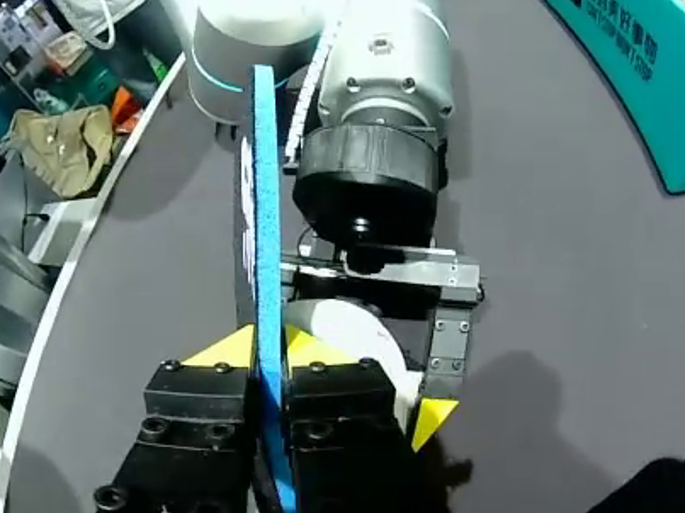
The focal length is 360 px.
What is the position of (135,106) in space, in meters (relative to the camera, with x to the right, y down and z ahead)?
(-1.370, -0.989, 1.964)

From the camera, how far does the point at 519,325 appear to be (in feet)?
0.72

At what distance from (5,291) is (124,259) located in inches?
16.08

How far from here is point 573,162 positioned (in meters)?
0.26

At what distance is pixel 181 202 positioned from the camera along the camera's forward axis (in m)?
0.35

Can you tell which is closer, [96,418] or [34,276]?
[96,418]

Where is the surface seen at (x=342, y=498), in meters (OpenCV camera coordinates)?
(0.003, 0.048, 0.059)

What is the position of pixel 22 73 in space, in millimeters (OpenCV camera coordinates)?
(-1868, -1034, 1293)

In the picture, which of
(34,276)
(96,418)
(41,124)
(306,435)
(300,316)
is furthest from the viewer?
(41,124)

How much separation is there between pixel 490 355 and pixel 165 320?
257 mm

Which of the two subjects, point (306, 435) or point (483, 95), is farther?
point (483, 95)

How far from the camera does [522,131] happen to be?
0.29 meters

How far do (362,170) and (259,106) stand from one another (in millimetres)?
50

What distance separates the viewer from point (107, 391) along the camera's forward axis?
10.15 inches

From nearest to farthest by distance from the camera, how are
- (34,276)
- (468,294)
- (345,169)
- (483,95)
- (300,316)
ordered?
1. (345,169)
2. (300,316)
3. (468,294)
4. (483,95)
5. (34,276)

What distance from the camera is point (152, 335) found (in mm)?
279

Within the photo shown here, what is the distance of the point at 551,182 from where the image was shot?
0.846 feet

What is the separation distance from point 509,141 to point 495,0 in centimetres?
29.4

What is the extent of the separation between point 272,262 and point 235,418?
46 mm

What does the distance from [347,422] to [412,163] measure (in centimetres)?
10.2

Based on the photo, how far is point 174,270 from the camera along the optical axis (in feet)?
1.01

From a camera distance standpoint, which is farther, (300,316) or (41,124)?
(41,124)

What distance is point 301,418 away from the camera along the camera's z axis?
3.20 inches
